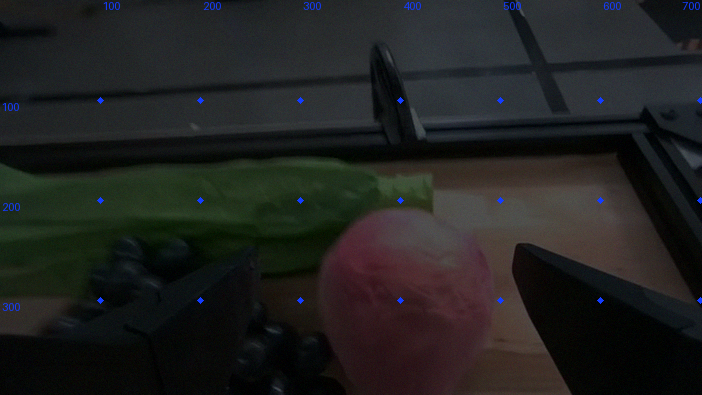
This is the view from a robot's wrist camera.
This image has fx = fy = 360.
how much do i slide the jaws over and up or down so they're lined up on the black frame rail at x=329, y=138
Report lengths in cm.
3.1 cm left, then 0.7 cm up
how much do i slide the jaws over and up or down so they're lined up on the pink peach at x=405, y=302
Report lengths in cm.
0.6 cm right, then 2.2 cm down
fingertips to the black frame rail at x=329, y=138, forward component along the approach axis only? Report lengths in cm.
14.7 cm
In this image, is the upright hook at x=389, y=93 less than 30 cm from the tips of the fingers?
yes
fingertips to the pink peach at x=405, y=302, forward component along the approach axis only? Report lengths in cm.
0.7 cm
